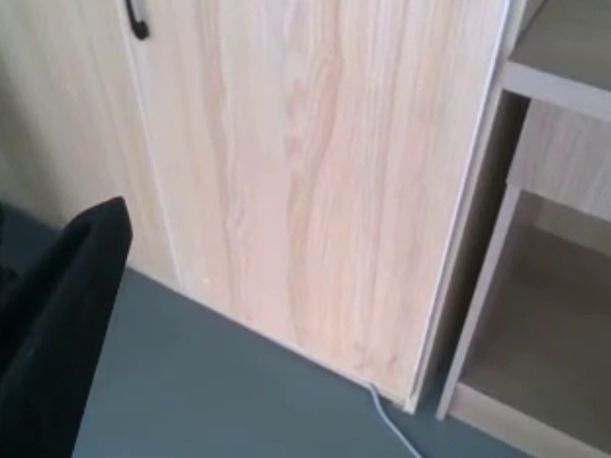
**please estimate depth for the grey floor at (279, 447)
Tell me briefly.**
Somewhere near 104.9 cm.

**please estimate depth for the point at (157, 184)
Tell me briefly.**
Somewhere near 96.3 cm.

**please estimate depth for the cabinet door at (320, 94)
Tell me briefly.**
Somewhere near 69.6 cm.

**please estimate depth for the point at (328, 96)
Tell me briefly.**
Somewhere near 69.4 cm.

